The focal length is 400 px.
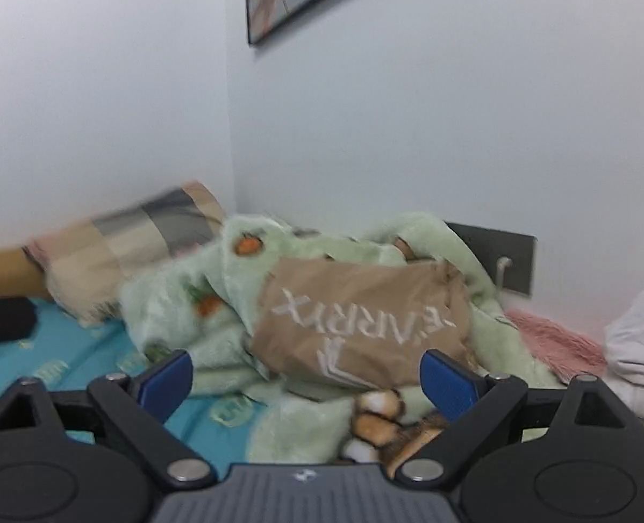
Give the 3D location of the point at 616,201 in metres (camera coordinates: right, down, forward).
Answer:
(0.346, -0.069, 0.371)

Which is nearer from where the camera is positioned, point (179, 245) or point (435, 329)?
point (435, 329)

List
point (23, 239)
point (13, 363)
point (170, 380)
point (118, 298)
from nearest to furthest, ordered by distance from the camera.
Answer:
point (170, 380), point (13, 363), point (118, 298), point (23, 239)

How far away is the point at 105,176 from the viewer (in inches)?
47.59

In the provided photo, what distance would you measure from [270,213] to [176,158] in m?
0.44

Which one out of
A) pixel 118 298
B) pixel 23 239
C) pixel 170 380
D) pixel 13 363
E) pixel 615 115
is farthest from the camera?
pixel 23 239

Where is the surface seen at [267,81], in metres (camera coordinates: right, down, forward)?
(-0.155, -0.528, 1.086)

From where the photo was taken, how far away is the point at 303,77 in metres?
0.92

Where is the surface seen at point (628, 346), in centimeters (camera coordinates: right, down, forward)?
(29.7, 8.3, 29.6)

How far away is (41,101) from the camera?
103.4 cm

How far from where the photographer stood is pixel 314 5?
81.1cm

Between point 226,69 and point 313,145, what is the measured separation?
2.262 ft

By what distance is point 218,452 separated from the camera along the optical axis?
47.6 cm

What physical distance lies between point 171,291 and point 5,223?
94.7 centimetres

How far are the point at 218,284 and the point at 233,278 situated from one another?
45 millimetres

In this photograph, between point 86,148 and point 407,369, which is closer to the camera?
point 407,369

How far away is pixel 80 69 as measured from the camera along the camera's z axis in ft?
3.56

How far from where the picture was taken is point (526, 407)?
82 millimetres

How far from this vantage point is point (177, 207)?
3.995 feet

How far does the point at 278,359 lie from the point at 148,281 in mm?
457

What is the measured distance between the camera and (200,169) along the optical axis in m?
1.38

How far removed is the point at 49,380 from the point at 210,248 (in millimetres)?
419

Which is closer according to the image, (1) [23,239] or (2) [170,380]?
(2) [170,380]
